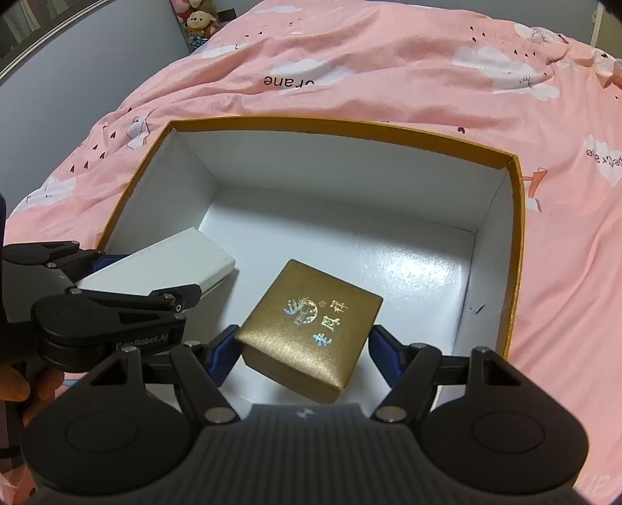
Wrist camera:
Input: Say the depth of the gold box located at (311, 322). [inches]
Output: 5.1 in
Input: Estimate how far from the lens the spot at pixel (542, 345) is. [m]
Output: 0.161 m
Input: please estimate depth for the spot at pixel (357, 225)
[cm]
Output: 28.3 cm
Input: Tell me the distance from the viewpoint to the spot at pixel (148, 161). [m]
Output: 0.239 m
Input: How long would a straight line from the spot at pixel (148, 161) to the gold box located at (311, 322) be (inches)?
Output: 8.8 in
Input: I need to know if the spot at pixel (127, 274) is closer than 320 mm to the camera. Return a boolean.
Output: True
